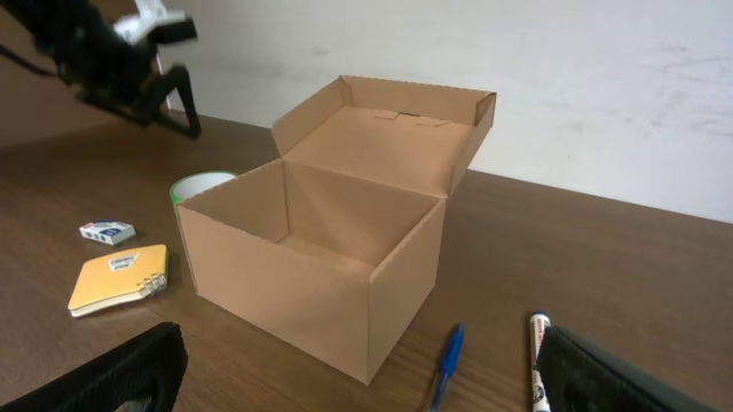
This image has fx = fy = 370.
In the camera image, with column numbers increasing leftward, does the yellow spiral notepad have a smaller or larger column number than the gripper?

larger

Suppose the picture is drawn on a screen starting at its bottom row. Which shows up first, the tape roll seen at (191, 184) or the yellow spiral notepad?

the yellow spiral notepad

